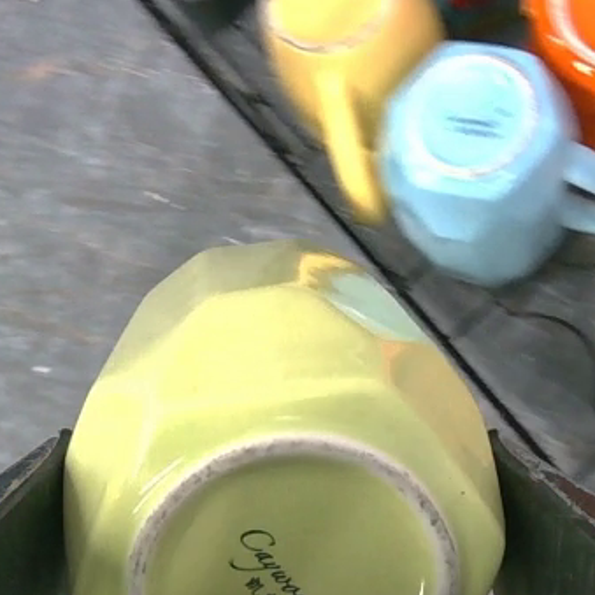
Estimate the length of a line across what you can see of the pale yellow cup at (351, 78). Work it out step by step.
Physical size ≈ 6.9 cm
Edge pixels: (299, 109), (441, 28)
Size in pixels = sqrt((441 - 299)^2 + (109 - 28)^2) = 163 px
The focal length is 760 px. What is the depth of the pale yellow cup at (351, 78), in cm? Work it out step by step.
Depth = focal length * physical size / size in pixels = 760 * 6.9 / 163 = 32.2 cm
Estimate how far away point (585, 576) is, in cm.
9.4
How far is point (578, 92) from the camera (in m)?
0.30
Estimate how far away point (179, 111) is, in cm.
46.8
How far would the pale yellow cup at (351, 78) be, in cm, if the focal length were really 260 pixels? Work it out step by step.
Depth = focal length * physical size / size in pixels = 260 * 6.9 / 163 = 11.0 cm
